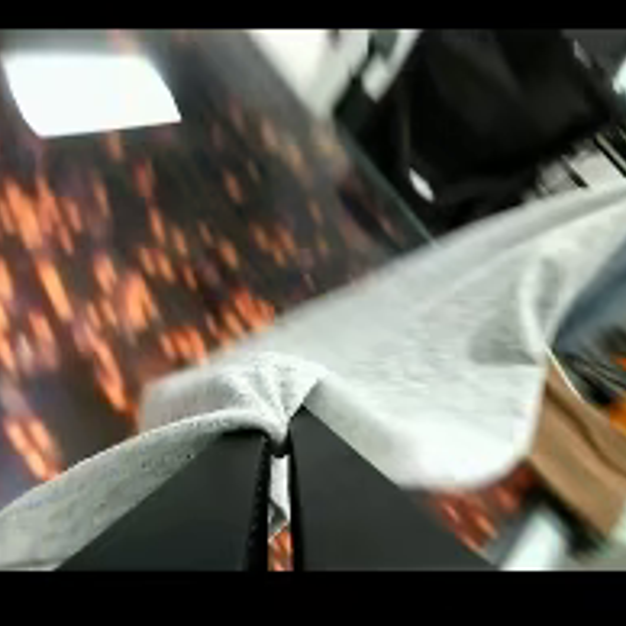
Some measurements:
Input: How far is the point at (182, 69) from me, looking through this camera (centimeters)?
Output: 119.8 cm
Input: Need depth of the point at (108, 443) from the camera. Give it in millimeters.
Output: 693 mm
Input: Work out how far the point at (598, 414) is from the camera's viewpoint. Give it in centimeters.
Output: 112.0 cm
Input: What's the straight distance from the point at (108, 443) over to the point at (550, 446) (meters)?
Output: 0.632 m
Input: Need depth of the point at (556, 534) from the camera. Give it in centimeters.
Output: 99.4 cm
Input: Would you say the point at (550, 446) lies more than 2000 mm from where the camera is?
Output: no
